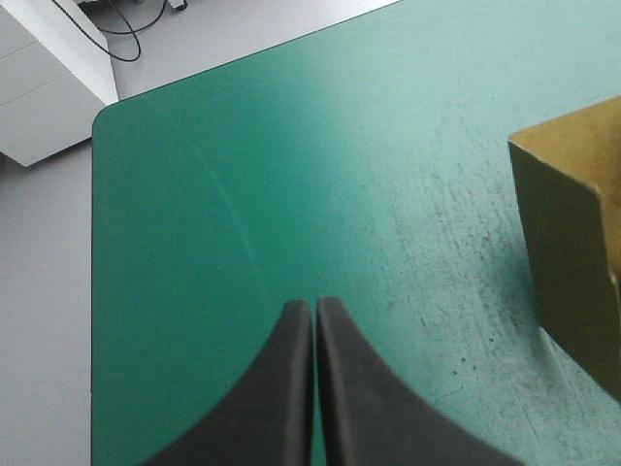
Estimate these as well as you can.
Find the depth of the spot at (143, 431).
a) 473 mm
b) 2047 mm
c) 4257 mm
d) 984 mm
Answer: a
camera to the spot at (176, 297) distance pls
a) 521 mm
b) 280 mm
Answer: a
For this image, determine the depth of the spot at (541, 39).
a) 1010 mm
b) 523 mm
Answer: b
